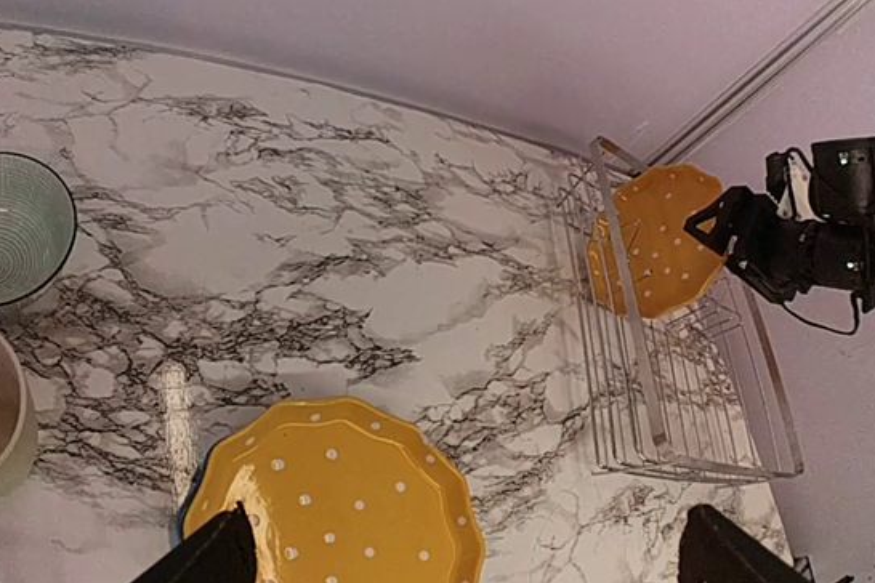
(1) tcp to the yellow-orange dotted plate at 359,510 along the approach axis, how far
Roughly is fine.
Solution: 16 centimetres
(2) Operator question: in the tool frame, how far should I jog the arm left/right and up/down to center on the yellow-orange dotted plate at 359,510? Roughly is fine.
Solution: 7 centimetres left; 19 centimetres down
